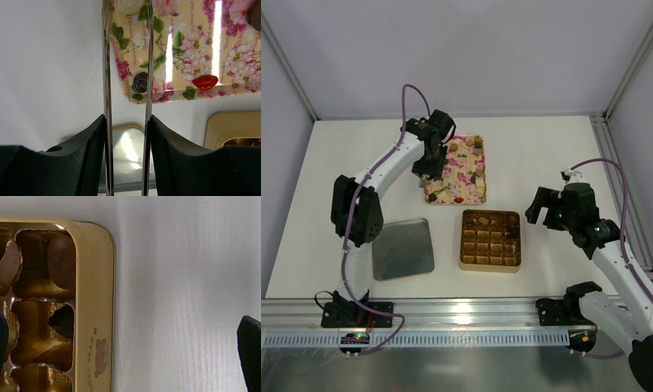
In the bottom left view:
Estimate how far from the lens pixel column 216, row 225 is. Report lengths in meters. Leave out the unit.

0.24

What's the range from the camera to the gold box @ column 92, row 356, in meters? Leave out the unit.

0.24

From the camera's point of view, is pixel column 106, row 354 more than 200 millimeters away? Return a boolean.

true

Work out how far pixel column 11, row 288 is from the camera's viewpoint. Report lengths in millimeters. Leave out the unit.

235

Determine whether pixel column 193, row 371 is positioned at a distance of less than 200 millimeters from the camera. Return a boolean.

false

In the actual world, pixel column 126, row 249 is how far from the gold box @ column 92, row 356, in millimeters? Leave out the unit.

76

